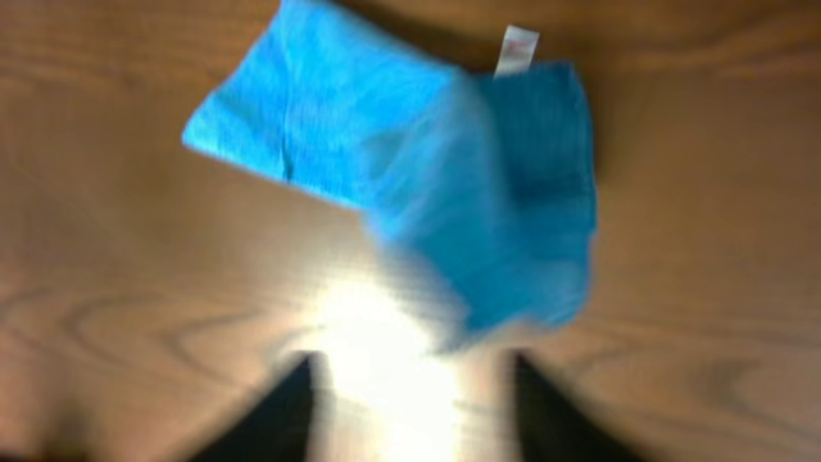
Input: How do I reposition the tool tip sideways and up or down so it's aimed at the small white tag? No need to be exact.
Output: Approximately 7 cm right and 7 cm up.
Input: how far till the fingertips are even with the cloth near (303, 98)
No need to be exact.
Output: 24 cm from the fingertips.
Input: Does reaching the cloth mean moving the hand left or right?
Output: Left, as far as I can tell.
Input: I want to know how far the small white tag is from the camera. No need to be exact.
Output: Roughly 27 cm.
